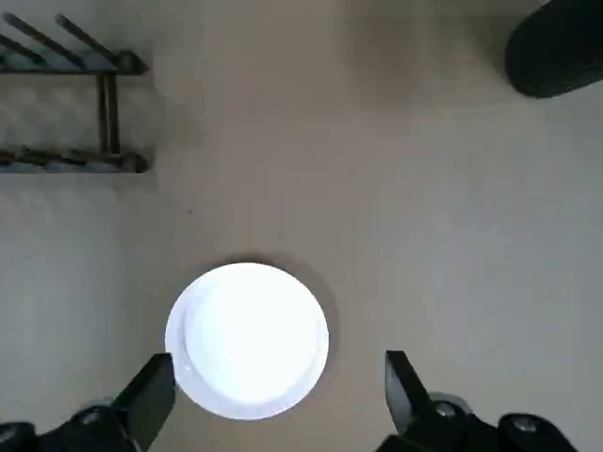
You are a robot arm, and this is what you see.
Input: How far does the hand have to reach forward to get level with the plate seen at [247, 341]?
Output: roughly 0.264 m
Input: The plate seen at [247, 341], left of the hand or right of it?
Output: left
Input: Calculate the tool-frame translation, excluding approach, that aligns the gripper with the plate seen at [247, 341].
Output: left: 0.058 m and down: 0.111 m
